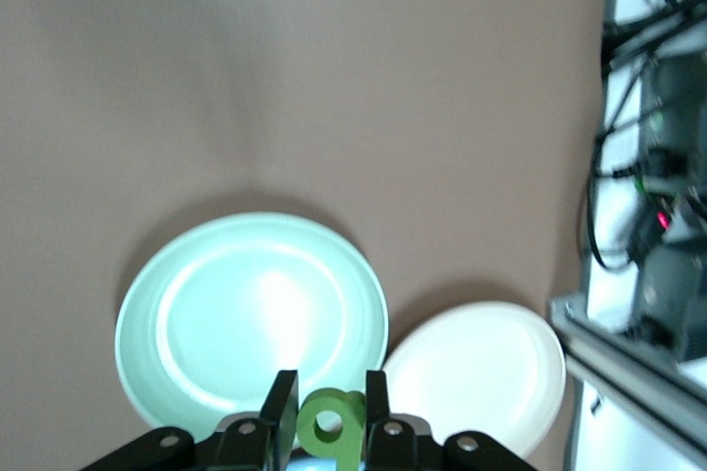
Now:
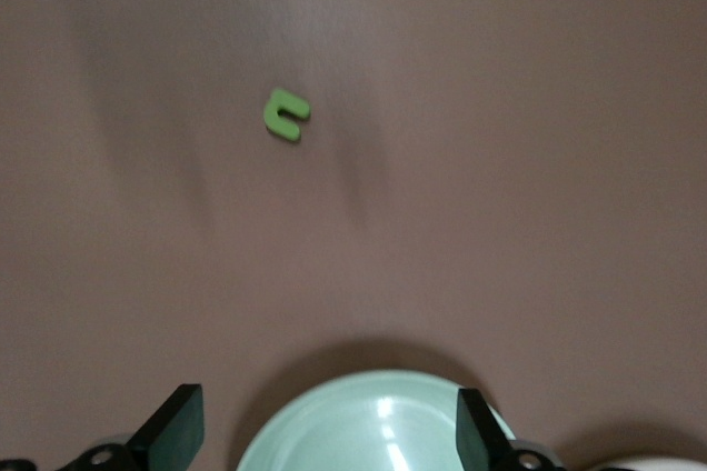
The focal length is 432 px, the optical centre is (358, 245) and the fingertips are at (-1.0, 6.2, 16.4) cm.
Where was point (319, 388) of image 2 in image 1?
[206, 226]
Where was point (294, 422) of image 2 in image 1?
[182, 258]
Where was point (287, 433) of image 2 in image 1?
[176, 269]
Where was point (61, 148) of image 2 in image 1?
out of view
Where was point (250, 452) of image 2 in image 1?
[140, 279]
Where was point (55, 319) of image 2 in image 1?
out of view
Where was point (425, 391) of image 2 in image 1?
[303, 238]
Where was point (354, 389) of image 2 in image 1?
[238, 230]
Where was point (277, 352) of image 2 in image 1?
[166, 192]
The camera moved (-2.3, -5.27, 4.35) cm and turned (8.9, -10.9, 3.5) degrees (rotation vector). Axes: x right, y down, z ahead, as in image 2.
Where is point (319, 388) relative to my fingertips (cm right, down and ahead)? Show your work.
Match in image 1: (206, 226)
Lens distortion: small
With the camera's turn undone = (206, 226) rotated by (-8.9, 10.9, -3.5) degrees = (294, 299)
Parallax in y = 299 - 388 = -89 px
Pixels from centre = 299 - 245 = 54 px
Depth = (focal length · move down - pixels from centre · move ahead) / parallax = (432 · (-5.27) - 54 · 4.35) / (-89) = (-2276.64 - 234.9) / (-89) = -2511.54 / (-89) = 28.2 cm
Right of the camera = (x - centre x) · depth / focal length = (319 - 358) · 28.2 / 432 = -2.5 cm
Down from the camera = (y - centre y) · depth / focal length = (388 - 245) · 28.2 / 432 = 9.3 cm
From the fingertips = (right, down, depth) - fingertips = (-2.5, 9.3, 28.2) - (-1.0, 6.2, 16.4) = (-1.5, 3.1, 11.8) cm
Between the fingers? no
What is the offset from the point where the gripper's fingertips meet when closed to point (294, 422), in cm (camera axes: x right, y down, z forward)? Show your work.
Match in image 1: (182, 258)
Lens distortion: small
With the camera's turn undone = (182, 258) rotated by (-8.9, 10.9, -3.5) degrees = (273, 331)
Parallax in y = 331 - 422 = -91 px
Pixels from centre = 331 - 245 = 86 px
Depth = (focal length · move down - pixels from centre · move ahead) / parallax = (432 · (-5.27) - 86 · 4.35) / (-91) = (-2276.64 - 374.1) / (-91) = -2650.74 / (-91) = 29.1 cm
Right of the camera = (x - centre x) · depth / focal length = (294 - 358) · 29.1 / 432 = -4.3 cm
Down from the camera = (y - centre y) · depth / focal length = (422 - 245) · 29.1 / 432 = 11.9 cm
From the fingertips = (right, down, depth) - fingertips = (-4.3, 11.9, 29.1) - (-1.0, 6.2, 16.4) = (-3.3, 5.7, 12.7) cm
Between the fingers? no
